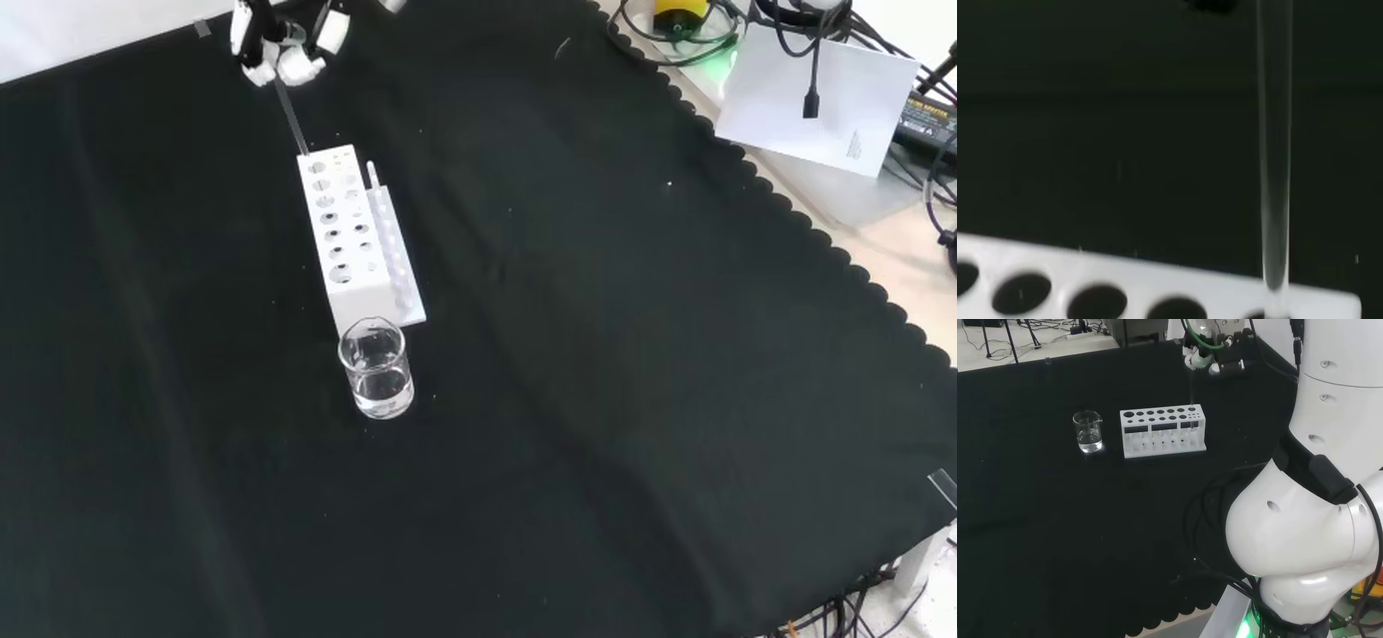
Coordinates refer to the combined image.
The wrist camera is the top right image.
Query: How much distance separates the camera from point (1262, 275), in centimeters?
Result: Approximately 34.1 cm.
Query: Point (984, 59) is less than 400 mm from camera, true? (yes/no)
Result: No.
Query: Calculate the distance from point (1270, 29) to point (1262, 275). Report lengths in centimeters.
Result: Close to 23.3 cm.
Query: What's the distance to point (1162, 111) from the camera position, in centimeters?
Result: That's 44.7 cm.
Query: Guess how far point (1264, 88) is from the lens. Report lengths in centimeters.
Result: It's 45.1 cm away.
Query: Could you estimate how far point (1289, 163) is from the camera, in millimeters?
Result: Depth: 390 mm.
